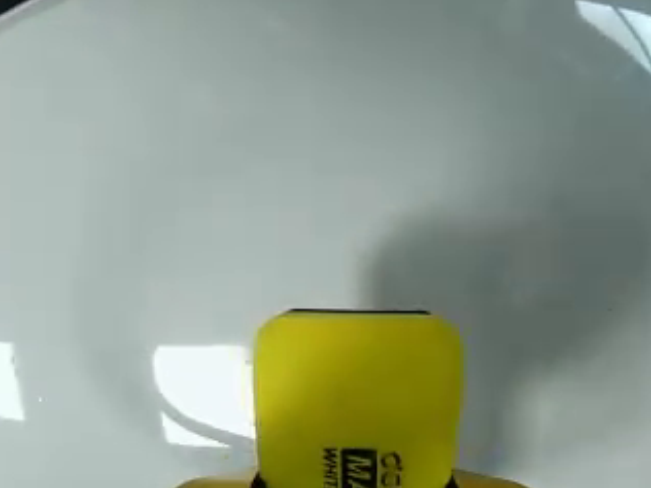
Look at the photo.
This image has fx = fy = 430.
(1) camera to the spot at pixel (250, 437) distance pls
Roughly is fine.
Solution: 7 in
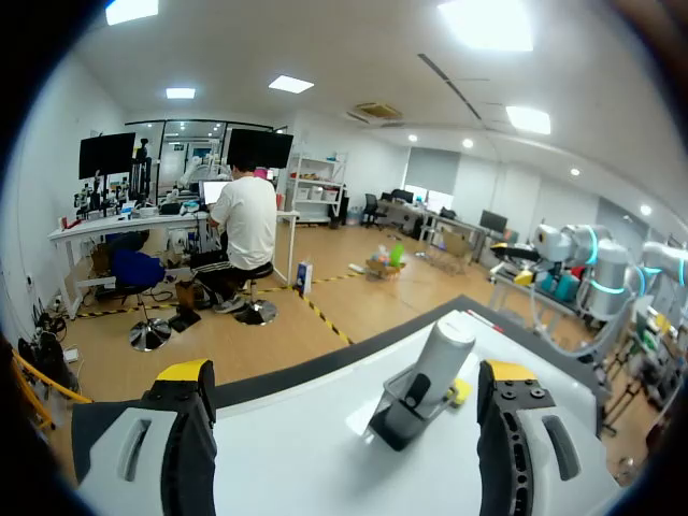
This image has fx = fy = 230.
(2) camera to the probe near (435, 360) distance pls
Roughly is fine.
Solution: 8 in
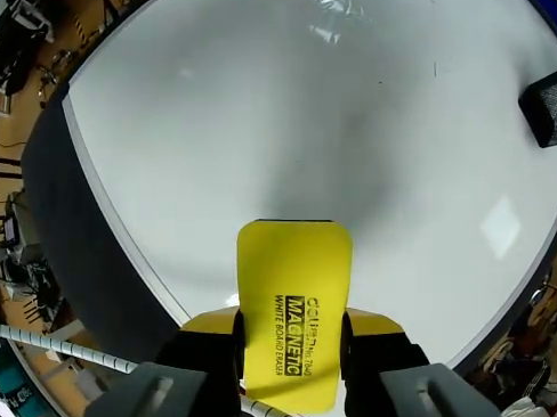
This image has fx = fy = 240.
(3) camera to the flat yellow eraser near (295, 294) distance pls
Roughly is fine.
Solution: 4 in
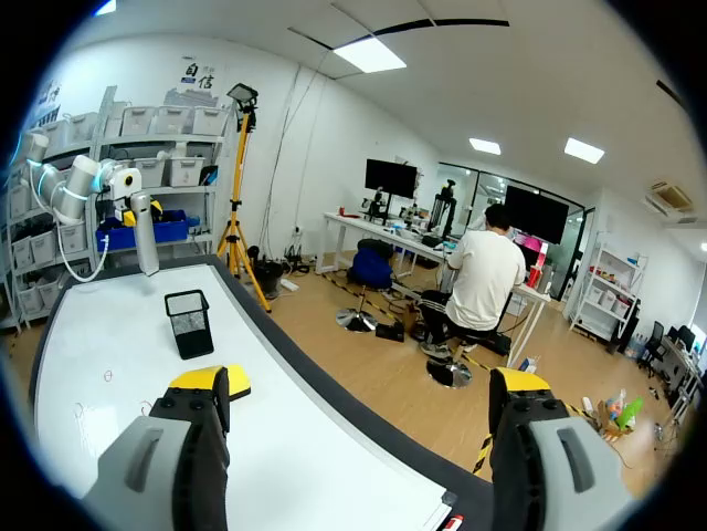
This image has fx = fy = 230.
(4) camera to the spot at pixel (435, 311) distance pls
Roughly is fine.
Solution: 61 in
